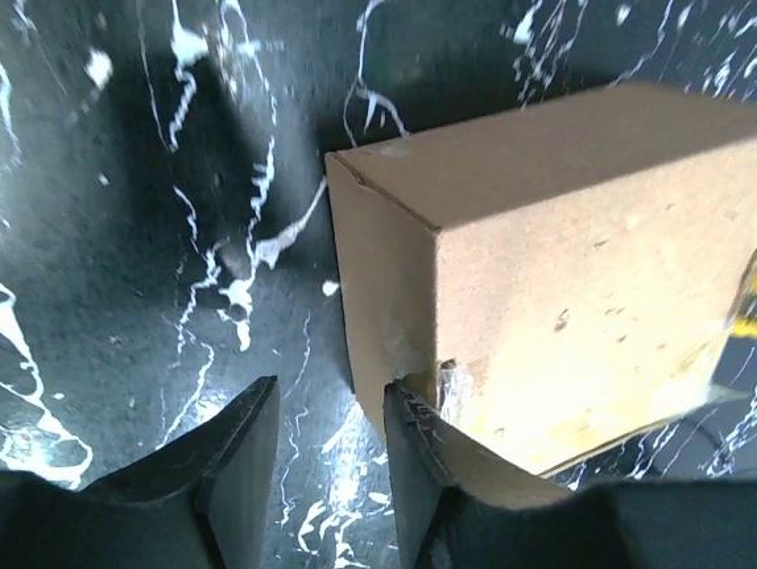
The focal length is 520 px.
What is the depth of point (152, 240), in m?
0.144
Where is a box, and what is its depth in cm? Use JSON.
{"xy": [553, 251], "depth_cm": 11.7}
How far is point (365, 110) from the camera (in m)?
0.146
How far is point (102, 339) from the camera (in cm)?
15.4
